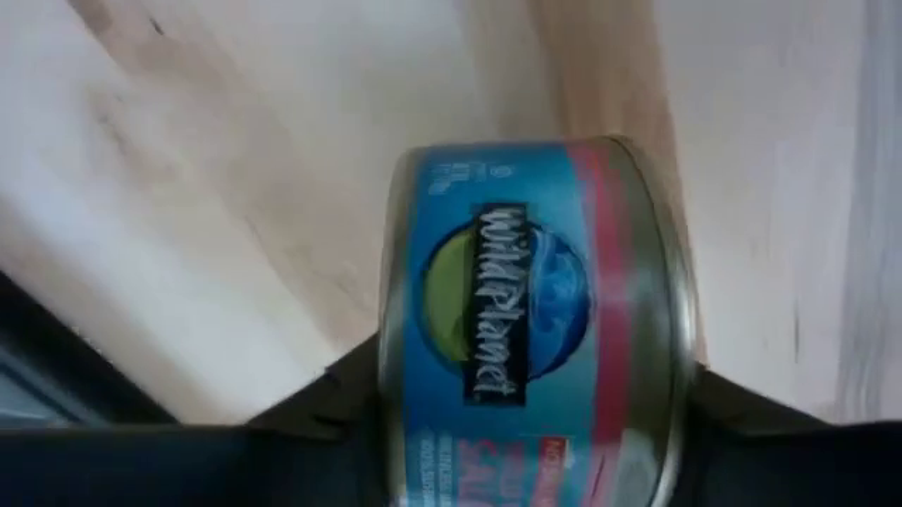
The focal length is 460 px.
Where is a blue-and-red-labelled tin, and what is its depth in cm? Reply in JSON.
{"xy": [537, 347], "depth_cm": 6.5}
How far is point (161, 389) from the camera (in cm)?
18.6
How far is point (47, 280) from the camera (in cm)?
15.5
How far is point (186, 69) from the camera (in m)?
0.11
